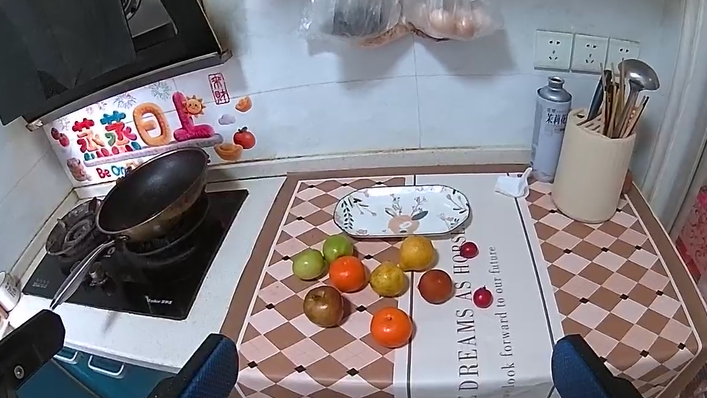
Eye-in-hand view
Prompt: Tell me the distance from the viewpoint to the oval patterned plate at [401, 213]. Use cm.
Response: 78.1 cm

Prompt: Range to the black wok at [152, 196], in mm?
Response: 801 mm

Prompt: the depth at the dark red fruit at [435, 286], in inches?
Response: 23.4 in

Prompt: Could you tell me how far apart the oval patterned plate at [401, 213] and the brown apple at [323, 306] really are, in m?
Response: 0.289 m

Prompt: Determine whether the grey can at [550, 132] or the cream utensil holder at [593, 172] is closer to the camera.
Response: the cream utensil holder

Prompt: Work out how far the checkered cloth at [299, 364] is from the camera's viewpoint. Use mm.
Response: 544 mm

